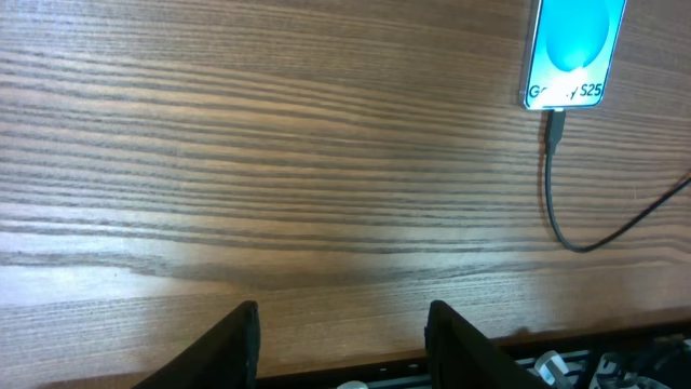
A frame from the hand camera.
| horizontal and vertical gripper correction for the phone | 15.8 centimeters to the right, 7.0 centimeters up |
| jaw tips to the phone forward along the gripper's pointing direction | 19.6 centimeters |
